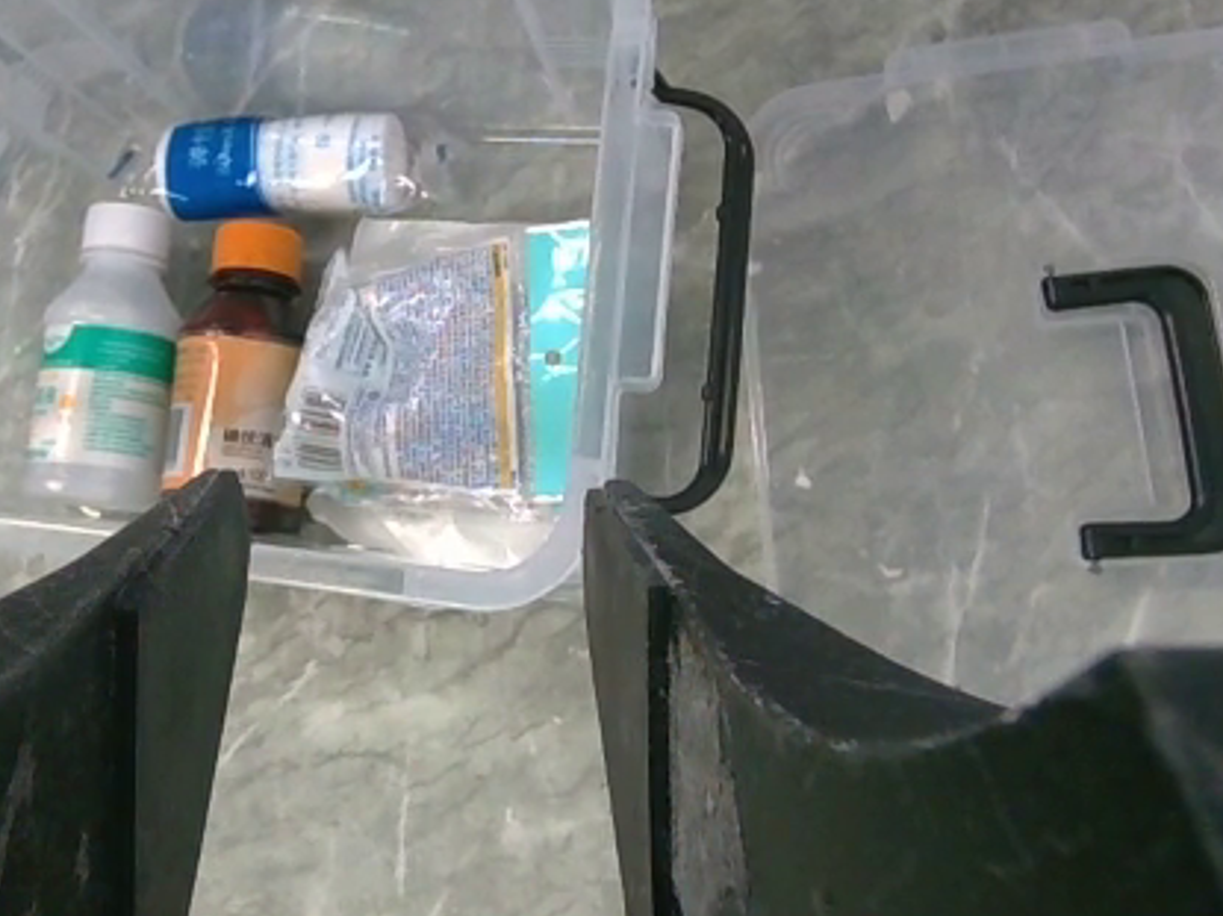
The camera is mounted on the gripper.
Would the blue-and-white tube be too wide to fit between fingers spread 6.8 cm apart? Write 1 for yes and 0 for no. 0
With the white bottle located at (x=104, y=372) as the fixed target, is the blue-and-white tube moved down or up in the image? down
The foil sachet doesn't move. Which way, right or left, does the black handle need to travel in the image to reach it? left
Which side is the foil sachet on compared to the white bottle located at (x=104, y=372) in the image, right or left? right
Which way sideways should the blue-and-white tube move so that it sits halfway across the photo horizontally? right
Would a person carrying the black handle over to the amber bottle located at (x=243, y=360) have to move it toward the right or the left side of the photo? left
